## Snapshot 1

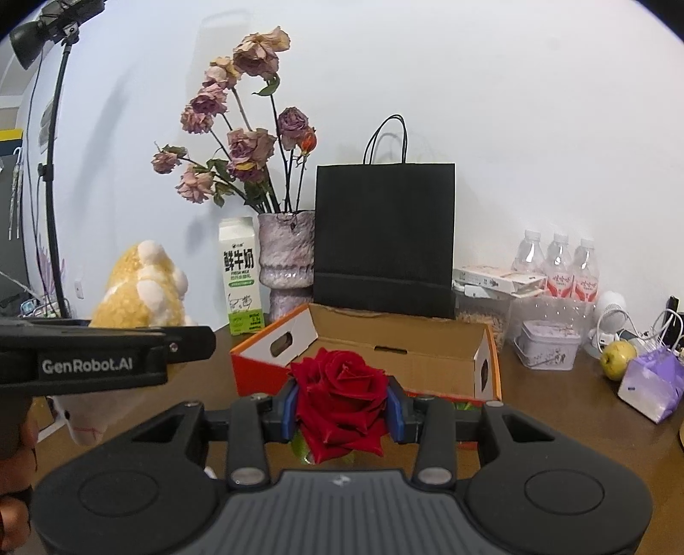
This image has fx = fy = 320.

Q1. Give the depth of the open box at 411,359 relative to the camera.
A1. approx. 52.5 centimetres

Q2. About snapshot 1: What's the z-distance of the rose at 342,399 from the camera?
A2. approx. 11.8 centimetres

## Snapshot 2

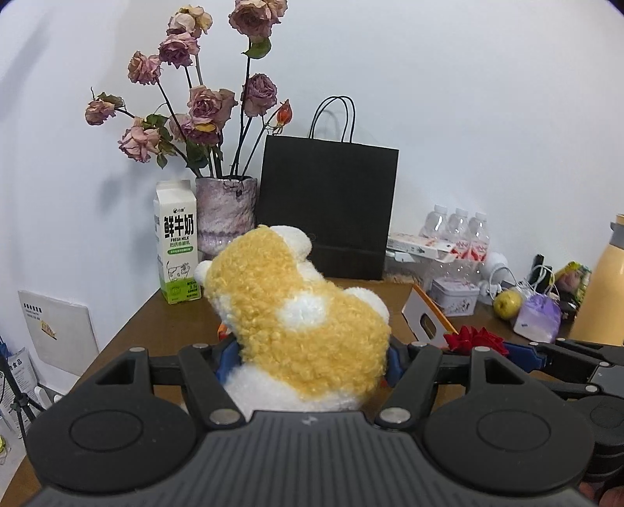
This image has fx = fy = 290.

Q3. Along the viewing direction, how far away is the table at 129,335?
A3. approx. 40.2 centimetres

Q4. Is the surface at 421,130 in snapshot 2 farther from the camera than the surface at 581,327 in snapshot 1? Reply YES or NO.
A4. YES

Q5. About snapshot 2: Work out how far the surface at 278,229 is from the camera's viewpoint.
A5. approx. 13.6 centimetres

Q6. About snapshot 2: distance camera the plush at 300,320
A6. approx. 10.6 centimetres

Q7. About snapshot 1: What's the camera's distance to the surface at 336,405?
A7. approx. 11.8 centimetres

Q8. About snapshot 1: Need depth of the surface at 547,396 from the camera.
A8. approx. 38.7 centimetres

